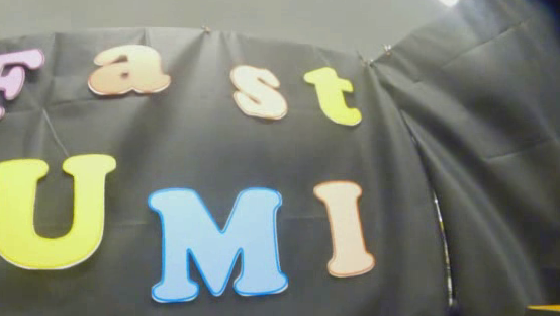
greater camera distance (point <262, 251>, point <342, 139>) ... Point <342, 139>.
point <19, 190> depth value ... 0.616 m.
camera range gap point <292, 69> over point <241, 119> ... 0.252 m.
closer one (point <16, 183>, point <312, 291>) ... Point <16, 183>.
